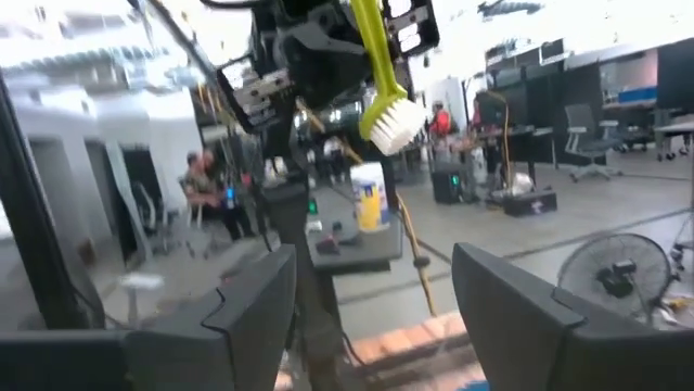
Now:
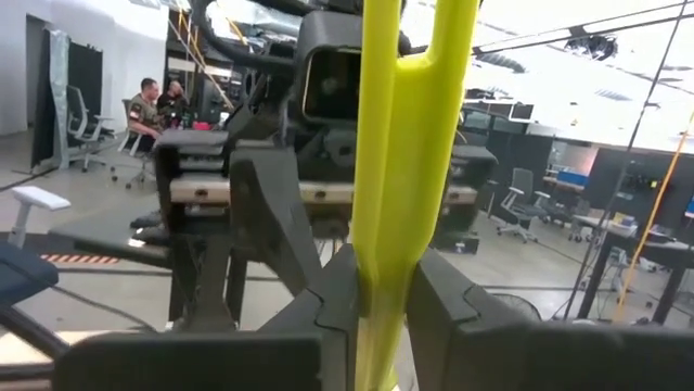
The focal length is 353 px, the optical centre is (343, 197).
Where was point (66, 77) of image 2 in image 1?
[128, 177]
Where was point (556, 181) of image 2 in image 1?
[620, 105]
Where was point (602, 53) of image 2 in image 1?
out of view
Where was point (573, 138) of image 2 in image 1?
[620, 54]
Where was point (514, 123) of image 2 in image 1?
[548, 65]
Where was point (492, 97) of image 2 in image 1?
[514, 48]
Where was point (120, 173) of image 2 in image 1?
[195, 245]
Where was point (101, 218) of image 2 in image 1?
[194, 282]
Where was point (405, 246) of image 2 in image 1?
moved
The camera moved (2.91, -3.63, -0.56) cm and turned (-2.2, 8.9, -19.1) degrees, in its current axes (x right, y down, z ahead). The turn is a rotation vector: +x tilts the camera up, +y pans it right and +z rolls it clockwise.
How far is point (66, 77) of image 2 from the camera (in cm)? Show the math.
In image 1: (128, 177)
Lens distortion: small
Without the rotation = (128, 177) rotated by (2.2, -8.9, 19.1) degrees = (67, 73)
Shift in y = 73 − 77 = -4 px, too small to triangulate
Depth ≈ 452.3 cm
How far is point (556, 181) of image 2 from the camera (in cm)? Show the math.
In image 1: (620, 105)
Lens distortion: small
Without the rotation = (620, 105) rotated by (2.2, -8.9, 19.1) degrees = (557, 179)
Shift in y = 179 − 181 = -2 px, too small to triangulate
Depth ≈ 533.4 cm
